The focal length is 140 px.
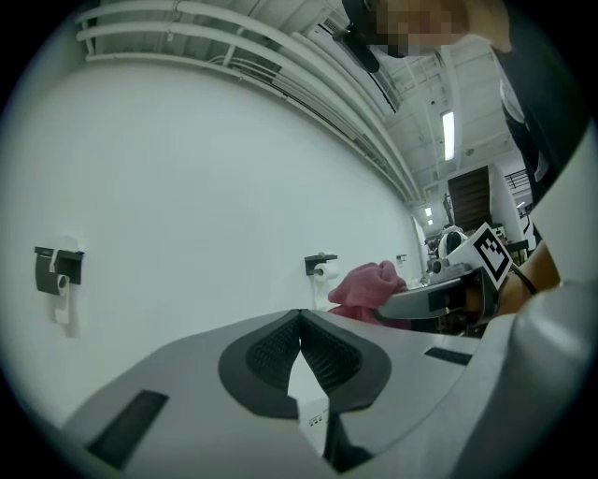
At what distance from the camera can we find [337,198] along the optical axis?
1.094m

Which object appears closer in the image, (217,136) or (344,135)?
(217,136)

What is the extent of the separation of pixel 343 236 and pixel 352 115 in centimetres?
128.9

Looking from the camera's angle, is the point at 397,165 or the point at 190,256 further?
the point at 397,165

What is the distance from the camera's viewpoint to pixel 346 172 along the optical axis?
1336 millimetres

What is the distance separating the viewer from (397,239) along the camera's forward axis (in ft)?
6.413

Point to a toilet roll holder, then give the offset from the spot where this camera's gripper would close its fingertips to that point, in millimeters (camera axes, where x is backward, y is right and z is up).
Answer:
(321, 268), offset (-556, 111, -93)

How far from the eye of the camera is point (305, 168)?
938 mm

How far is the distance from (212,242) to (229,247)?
0.067 metres

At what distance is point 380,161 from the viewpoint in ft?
6.317

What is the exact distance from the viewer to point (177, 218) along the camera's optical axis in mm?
425

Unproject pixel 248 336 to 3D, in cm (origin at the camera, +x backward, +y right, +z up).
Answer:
(-6.9, -2.8, -5.6)

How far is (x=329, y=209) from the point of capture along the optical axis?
986 millimetres

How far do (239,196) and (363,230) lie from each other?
1099 mm

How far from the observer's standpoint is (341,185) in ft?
3.921

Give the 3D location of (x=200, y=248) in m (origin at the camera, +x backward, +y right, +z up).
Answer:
(-0.456, -0.351, -0.036)

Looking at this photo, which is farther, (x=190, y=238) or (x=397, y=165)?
(x=397, y=165)

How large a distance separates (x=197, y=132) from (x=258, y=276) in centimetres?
76.9
